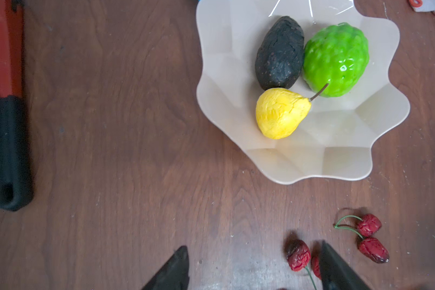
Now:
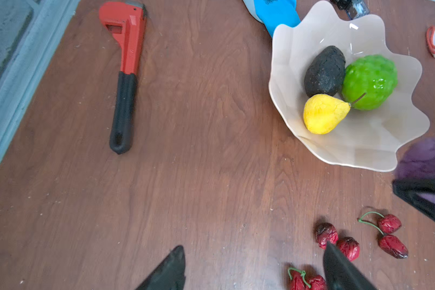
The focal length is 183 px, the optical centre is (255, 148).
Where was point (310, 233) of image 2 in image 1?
[281, 253]
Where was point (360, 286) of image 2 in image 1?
on the gripper
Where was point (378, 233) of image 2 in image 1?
[357, 236]
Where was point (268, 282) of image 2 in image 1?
out of view
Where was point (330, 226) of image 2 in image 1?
[301, 245]
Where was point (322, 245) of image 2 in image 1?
[293, 267]
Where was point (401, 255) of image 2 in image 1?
[381, 260]
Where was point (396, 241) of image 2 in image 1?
[376, 244]
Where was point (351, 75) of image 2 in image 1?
[311, 56]
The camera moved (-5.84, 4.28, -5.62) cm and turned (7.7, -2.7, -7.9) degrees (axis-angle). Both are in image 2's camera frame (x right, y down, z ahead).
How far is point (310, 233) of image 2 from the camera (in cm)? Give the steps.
Match in image 1: (281, 253)
Lens distortion: small, but non-square pixels can throw off triangulation
Depth by eye: about 27.1 cm
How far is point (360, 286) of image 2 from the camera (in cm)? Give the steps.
Match in image 1: it moves with the camera, so can't triangulate
Depth by eye: about 6.6 cm
